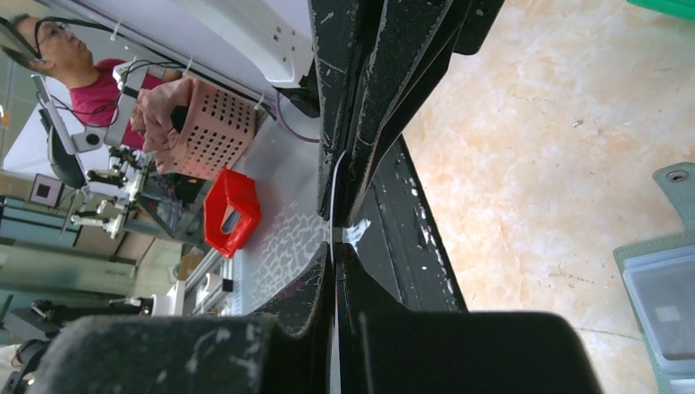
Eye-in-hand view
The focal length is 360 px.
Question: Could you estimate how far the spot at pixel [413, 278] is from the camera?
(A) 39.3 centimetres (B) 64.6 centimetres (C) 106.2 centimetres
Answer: A

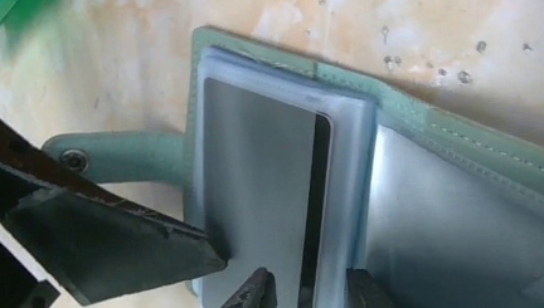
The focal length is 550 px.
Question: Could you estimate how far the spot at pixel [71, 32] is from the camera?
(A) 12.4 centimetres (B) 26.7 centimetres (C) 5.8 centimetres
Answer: B

